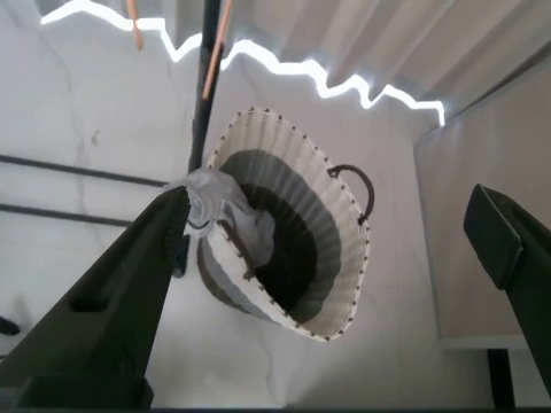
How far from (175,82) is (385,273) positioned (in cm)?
101.6

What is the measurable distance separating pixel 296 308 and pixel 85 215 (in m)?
0.675

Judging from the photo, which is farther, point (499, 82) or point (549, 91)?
point (499, 82)

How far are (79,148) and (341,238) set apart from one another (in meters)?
0.846

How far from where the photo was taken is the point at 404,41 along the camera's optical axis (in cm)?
128.7

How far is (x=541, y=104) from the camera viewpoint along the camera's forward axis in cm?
106.0

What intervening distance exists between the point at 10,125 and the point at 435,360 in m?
1.566

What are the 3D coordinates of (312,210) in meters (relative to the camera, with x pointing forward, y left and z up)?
(1.042, -0.106, -0.012)

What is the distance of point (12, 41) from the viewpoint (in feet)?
4.035

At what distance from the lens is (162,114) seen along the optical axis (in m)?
1.291

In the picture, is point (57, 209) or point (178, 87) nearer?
point (57, 209)

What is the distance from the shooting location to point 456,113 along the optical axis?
5.076ft

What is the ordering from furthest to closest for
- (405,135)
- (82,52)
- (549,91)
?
1. (405,135)
2. (82,52)
3. (549,91)

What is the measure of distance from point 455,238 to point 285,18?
0.973 meters

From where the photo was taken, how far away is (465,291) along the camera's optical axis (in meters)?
1.202

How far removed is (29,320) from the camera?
1.009 m

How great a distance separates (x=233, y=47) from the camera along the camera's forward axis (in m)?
1.395

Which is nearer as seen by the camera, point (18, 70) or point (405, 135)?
point (18, 70)

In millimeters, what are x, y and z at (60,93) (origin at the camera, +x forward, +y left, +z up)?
(1220, 682, 359)

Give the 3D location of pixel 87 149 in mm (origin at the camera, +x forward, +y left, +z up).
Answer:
(1189, 580, 176)

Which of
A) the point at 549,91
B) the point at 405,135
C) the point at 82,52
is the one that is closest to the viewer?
the point at 549,91

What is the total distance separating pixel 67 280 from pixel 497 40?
155.5 centimetres

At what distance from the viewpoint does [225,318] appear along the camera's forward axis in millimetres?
1142
